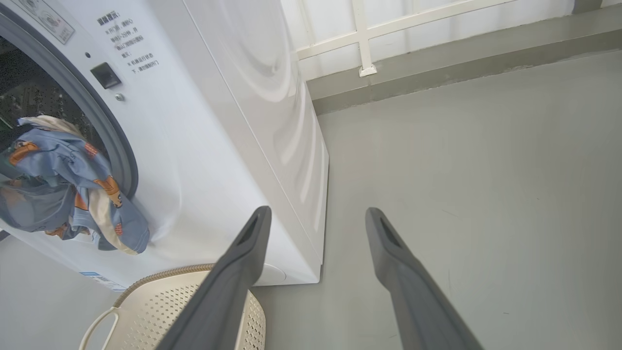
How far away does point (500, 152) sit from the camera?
1.875 feet

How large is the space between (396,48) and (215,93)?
996mm

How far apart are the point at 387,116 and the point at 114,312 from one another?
0.878 m

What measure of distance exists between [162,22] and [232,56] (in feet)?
0.303

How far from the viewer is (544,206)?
44.6 cm

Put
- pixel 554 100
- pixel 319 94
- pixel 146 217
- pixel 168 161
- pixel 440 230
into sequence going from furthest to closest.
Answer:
pixel 319 94
pixel 554 100
pixel 440 230
pixel 146 217
pixel 168 161

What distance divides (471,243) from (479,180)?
169 mm

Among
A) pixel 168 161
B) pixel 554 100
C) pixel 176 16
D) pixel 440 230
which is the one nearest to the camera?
pixel 176 16

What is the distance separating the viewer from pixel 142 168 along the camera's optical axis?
0.310 m

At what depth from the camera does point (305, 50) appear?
3.016 feet

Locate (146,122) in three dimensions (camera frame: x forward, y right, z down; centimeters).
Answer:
(25.5, -17.8, -5.8)

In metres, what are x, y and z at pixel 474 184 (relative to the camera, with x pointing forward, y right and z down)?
(0.532, 0.367, 0.018)

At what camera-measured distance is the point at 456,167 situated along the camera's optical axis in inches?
22.91

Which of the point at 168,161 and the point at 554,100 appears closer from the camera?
the point at 168,161

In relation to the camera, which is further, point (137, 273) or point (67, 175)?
point (137, 273)

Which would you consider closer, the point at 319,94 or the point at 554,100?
the point at 554,100

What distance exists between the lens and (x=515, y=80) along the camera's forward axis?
2.512 feet

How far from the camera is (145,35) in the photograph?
18.1 centimetres

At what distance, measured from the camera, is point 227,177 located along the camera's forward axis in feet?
0.912

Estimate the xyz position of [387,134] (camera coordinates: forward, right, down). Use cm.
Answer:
(76.2, 24.4, -13.1)

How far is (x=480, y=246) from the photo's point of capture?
1.416ft

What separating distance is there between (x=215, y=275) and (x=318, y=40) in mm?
1023

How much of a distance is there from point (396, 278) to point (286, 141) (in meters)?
0.345
